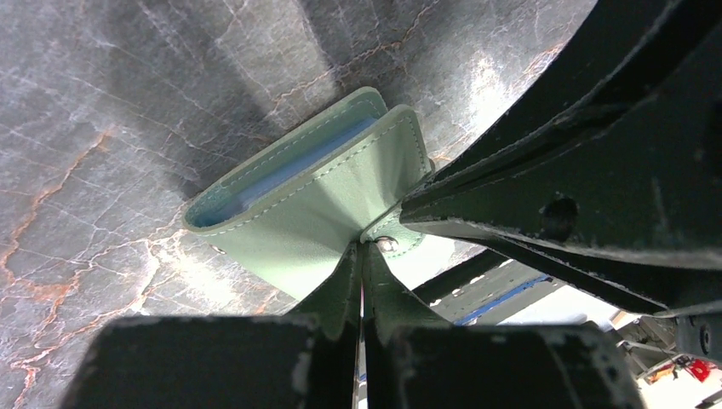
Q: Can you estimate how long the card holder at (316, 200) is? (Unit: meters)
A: 0.07
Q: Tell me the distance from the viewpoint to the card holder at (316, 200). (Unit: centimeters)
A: 12
